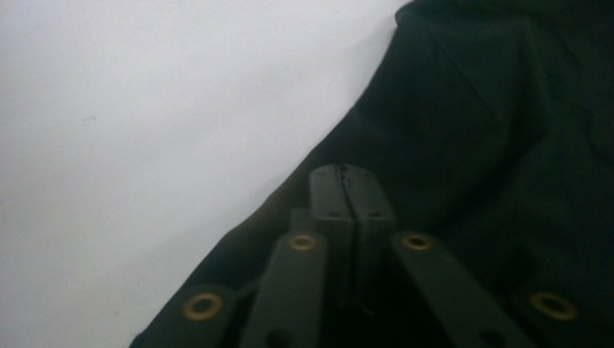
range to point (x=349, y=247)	0.080 metres
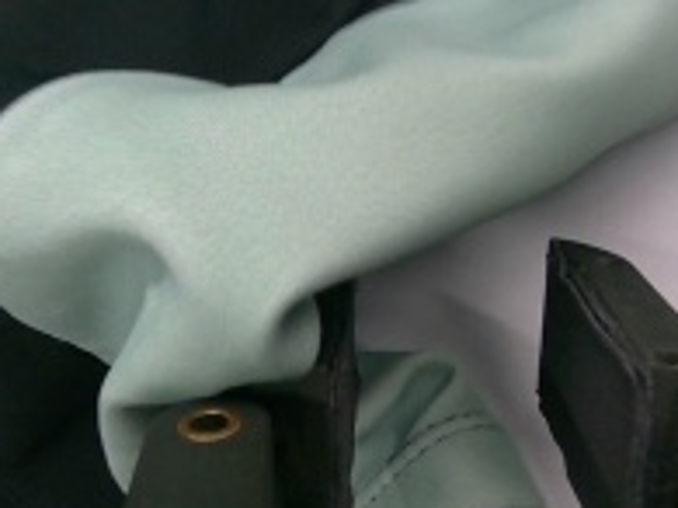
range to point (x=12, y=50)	0.163 metres
